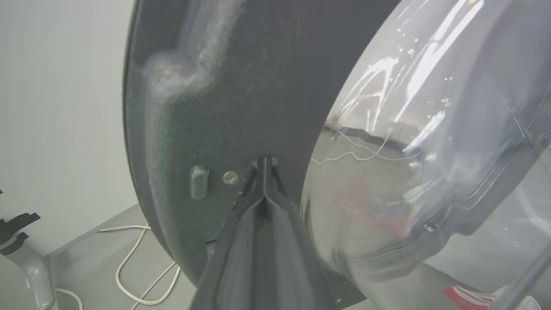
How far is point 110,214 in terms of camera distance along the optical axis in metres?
0.828

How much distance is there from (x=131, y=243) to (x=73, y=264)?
0.666ft

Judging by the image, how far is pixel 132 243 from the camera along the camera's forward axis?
81.1 centimetres

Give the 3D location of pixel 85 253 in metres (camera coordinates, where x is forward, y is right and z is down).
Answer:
(0.780, -0.722, 0.401)

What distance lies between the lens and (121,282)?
2.201 feet

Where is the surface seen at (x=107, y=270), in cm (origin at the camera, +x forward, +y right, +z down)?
(71.7, -58.3, 42.4)

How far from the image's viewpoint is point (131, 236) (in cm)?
83.1

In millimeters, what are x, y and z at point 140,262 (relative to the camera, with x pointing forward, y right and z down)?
(727, -466, 396)

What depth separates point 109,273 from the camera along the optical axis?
706 millimetres

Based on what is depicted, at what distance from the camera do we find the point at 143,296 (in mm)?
618

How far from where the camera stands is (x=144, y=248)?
77.6cm

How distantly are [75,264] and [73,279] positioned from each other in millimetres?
71

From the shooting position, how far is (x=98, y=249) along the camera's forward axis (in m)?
0.796

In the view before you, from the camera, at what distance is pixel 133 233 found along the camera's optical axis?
0.840 metres
